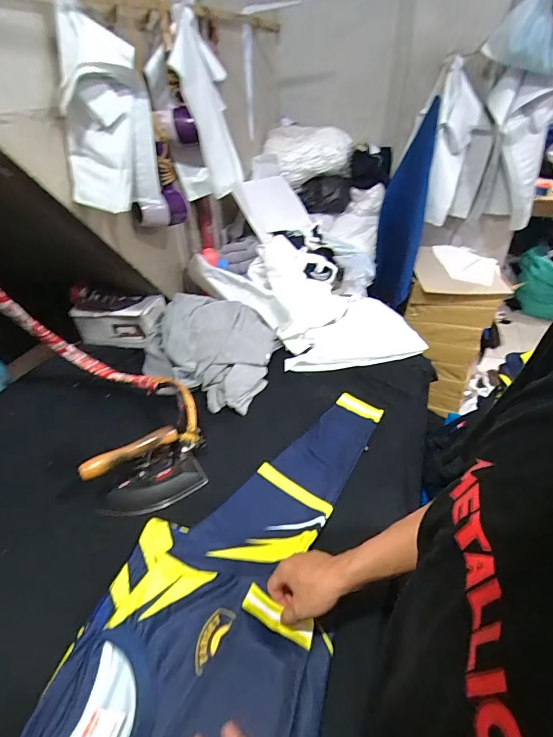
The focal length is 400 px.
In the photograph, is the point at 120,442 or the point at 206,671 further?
the point at 120,442

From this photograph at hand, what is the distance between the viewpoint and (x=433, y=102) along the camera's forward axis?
153.5 centimetres

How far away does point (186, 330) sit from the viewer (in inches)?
38.11

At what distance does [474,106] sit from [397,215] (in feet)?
1.436

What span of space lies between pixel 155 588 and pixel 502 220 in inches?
68.05

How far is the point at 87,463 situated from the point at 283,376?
527mm

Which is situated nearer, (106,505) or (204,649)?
(204,649)

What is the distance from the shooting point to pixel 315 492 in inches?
30.40

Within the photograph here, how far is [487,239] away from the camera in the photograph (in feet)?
5.388

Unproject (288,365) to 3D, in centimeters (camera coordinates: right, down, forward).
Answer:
(3.2, -0.7, 109.1)

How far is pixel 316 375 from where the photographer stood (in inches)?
42.25

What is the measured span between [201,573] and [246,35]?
5.785 feet

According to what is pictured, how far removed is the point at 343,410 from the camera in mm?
927

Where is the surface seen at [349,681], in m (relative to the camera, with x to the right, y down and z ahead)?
(0.098, 0.420, 0.540)

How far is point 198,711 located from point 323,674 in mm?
166

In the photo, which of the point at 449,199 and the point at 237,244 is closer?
the point at 237,244

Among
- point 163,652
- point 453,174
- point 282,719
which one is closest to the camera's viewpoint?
point 282,719

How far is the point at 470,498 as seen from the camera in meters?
0.280

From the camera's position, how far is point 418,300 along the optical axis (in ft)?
5.042

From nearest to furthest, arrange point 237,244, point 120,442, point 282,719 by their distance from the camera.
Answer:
1. point 282,719
2. point 120,442
3. point 237,244

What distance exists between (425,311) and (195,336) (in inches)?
38.53

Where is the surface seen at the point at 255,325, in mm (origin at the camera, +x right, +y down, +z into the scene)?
(-58, -119, 1106)

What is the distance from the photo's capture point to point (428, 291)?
1.512 metres
